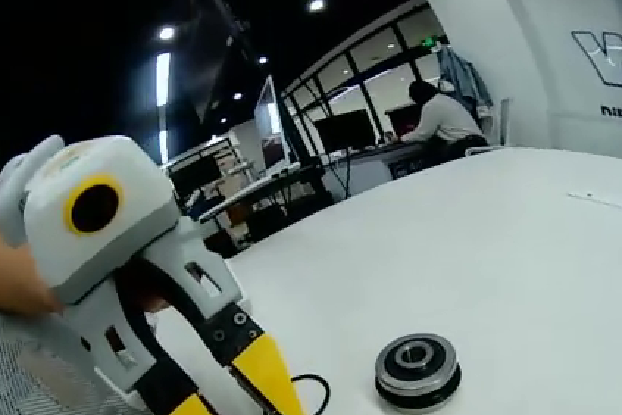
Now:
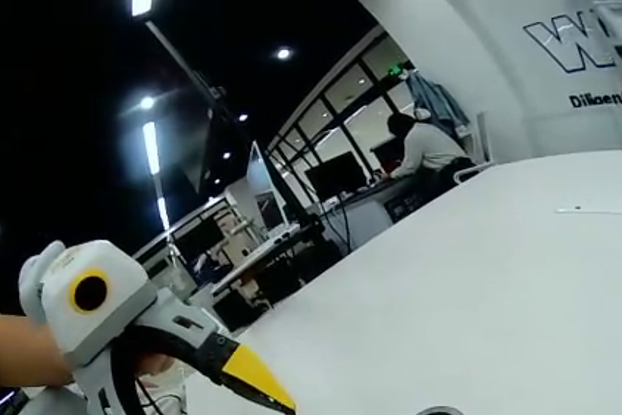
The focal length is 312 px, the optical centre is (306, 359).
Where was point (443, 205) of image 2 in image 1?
[451, 169]
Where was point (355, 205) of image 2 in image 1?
[359, 161]
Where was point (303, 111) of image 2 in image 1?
[325, 63]
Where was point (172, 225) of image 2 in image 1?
[170, 160]
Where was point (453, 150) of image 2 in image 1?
[470, 127]
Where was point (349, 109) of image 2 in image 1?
[372, 70]
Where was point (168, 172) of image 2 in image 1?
[175, 106]
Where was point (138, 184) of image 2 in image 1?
[143, 115]
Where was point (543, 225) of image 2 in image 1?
[550, 203]
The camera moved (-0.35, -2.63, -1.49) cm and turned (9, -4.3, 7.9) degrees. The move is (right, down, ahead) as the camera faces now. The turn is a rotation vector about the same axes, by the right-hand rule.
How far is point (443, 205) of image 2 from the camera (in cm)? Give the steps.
Match in image 1: (451, 169)
Lens distortion: too large to triangulate
Estimated depth ≈ 64.4 cm
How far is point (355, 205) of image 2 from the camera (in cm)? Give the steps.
Match in image 1: (359, 161)
Lens distortion: too large to triangulate
Estimated depth ≈ 200.5 cm
